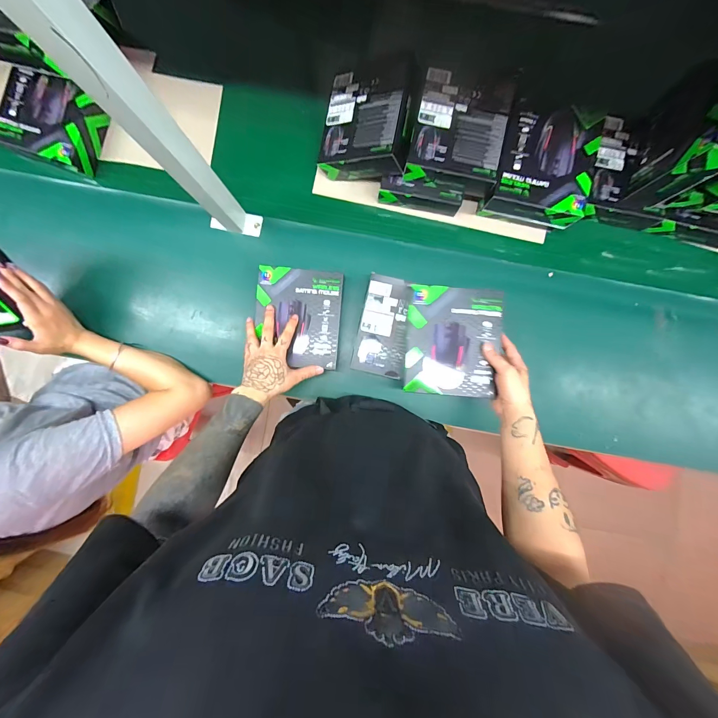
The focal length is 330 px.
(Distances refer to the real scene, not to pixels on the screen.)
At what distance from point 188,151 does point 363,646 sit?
1.816ft

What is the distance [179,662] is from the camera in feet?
0.544

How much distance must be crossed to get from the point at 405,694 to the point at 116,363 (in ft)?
2.171

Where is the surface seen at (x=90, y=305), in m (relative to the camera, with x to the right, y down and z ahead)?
(-0.534, -0.106, 0.649)

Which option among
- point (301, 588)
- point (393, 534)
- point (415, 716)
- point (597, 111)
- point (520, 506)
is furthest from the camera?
point (597, 111)

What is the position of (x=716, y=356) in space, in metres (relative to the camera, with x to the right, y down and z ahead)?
(0.687, -0.006, 0.626)

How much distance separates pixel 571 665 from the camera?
0.624 feet

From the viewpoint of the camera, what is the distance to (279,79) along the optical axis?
2.907 feet

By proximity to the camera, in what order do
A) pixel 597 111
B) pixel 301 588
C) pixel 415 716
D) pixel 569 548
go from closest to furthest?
1. pixel 415 716
2. pixel 301 588
3. pixel 569 548
4. pixel 597 111

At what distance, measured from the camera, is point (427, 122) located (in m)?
0.547

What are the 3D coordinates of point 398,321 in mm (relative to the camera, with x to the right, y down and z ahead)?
(73, -70, 605)

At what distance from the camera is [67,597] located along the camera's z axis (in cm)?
20.9

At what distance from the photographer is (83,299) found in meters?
0.650

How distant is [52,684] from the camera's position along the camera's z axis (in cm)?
15.4

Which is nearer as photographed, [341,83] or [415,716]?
[415,716]

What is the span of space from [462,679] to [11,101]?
1035mm

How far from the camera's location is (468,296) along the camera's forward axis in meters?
0.541

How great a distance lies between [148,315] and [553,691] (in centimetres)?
75.8

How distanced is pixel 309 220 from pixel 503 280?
0.464m

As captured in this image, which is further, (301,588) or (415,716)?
(301,588)

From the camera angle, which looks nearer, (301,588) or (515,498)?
(301,588)

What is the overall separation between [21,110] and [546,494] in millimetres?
1085

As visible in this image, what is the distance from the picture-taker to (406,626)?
198 mm
